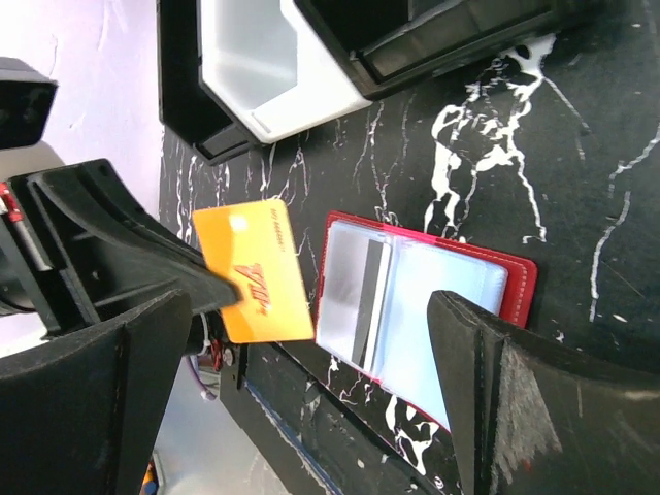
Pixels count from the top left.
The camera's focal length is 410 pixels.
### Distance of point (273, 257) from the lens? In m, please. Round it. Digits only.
0.22

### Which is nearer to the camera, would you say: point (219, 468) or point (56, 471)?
point (56, 471)

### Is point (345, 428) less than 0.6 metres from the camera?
Yes

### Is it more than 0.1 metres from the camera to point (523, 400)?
No

